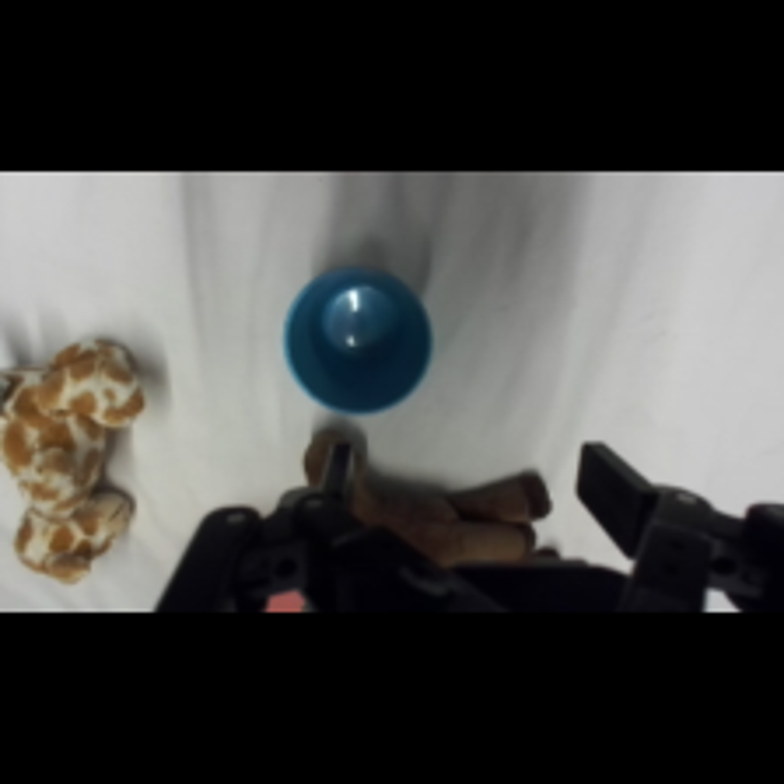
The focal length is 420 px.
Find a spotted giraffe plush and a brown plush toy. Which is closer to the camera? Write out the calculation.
Spotted giraffe plush: pixel (68, 460), depth ≈ 25.0 cm
Brown plush toy: pixel (439, 505), depth ≈ 31.1 cm
Depths: 25.0 < 31.1
Closer: spotted giraffe plush
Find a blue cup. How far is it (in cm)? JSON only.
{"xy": [358, 341], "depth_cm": 29.2}
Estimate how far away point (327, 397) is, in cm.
23.8
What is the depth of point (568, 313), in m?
0.30
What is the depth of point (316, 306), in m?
0.27
